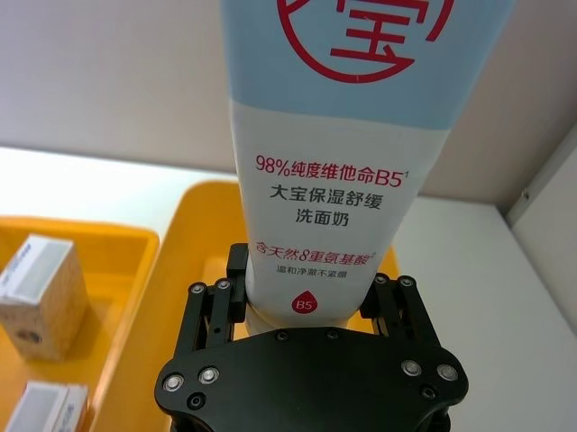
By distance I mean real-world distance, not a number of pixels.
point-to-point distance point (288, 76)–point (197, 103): 38.6 cm
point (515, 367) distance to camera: 35.9 cm
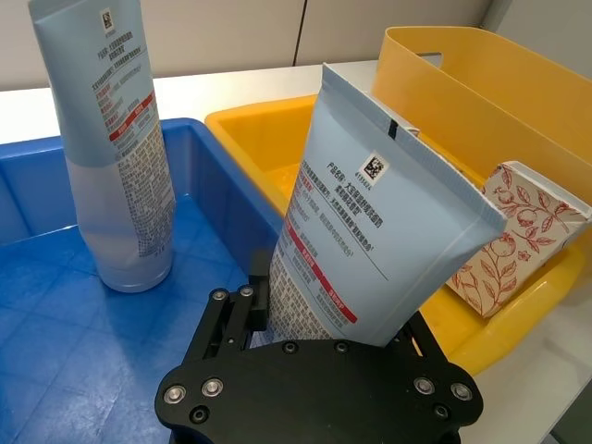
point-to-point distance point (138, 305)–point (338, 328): 15.5 cm
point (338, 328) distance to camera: 12.0 cm
